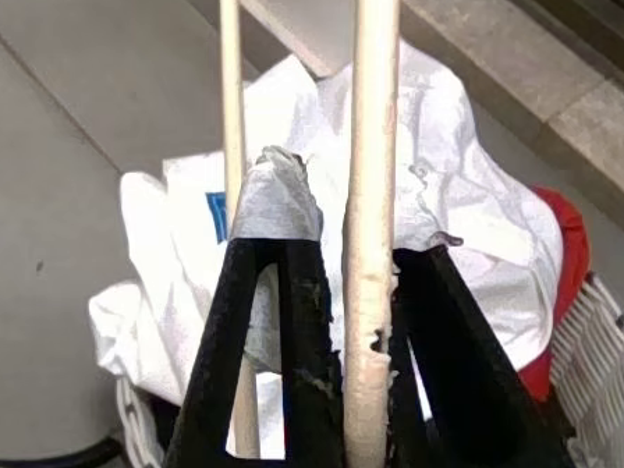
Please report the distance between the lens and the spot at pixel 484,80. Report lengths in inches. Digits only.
34.0
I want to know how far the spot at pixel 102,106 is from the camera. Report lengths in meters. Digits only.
1.105
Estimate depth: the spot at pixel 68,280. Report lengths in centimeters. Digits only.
97.1
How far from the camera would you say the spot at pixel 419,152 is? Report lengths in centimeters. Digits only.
60.7
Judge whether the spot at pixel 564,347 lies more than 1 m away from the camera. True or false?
False.
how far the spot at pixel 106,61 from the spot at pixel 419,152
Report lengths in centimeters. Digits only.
65.2
